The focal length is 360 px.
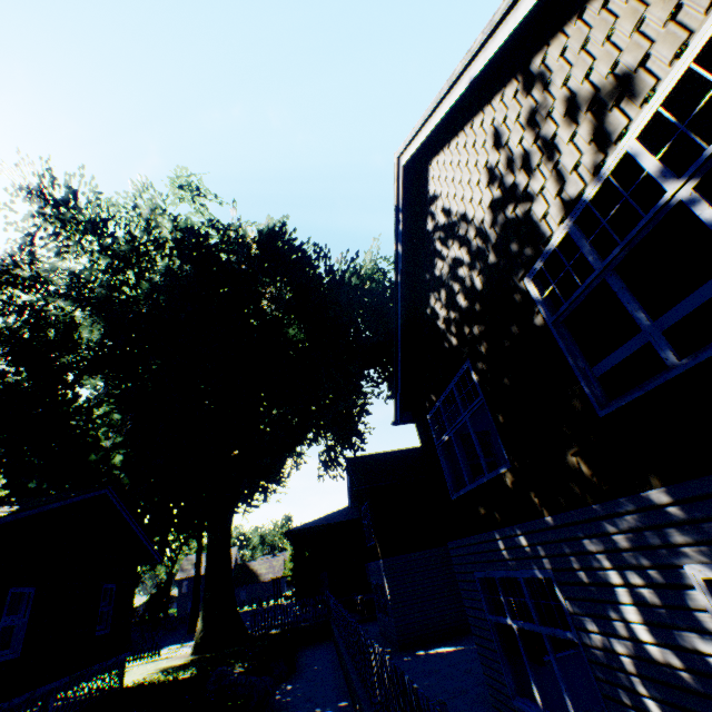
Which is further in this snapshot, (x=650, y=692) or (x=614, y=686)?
(x=614, y=686)

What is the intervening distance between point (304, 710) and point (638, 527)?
12.3 metres

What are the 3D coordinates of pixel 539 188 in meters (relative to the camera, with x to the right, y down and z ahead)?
(2.34, -2.14, 4.55)

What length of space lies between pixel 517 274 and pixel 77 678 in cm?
1794

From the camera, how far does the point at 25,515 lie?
9594 millimetres

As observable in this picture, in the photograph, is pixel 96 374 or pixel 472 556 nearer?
pixel 472 556

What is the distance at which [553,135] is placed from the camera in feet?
13.9

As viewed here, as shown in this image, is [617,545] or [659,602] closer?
[659,602]

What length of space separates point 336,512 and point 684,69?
136 ft

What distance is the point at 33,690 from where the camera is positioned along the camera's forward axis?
996 cm

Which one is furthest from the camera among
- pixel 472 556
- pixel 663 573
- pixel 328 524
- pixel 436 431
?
pixel 328 524

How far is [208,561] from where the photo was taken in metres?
21.9

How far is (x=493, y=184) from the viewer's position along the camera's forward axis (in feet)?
18.0

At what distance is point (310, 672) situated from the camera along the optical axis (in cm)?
1494

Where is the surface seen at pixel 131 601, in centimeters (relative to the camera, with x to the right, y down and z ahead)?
(-992, 1086, 1576)

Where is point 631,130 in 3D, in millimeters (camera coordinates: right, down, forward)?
(2556, -2091, 3305)

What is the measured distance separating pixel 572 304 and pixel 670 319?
19.1ft

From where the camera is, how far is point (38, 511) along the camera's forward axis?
10086mm

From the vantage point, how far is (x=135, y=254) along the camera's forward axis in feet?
77.3

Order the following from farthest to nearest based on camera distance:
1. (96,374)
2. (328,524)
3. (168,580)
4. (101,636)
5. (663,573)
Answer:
(168,580), (328,524), (96,374), (101,636), (663,573)

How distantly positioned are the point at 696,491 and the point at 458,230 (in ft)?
16.8

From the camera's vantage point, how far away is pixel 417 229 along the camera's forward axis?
8.63 m

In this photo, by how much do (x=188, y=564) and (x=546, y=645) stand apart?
89719mm
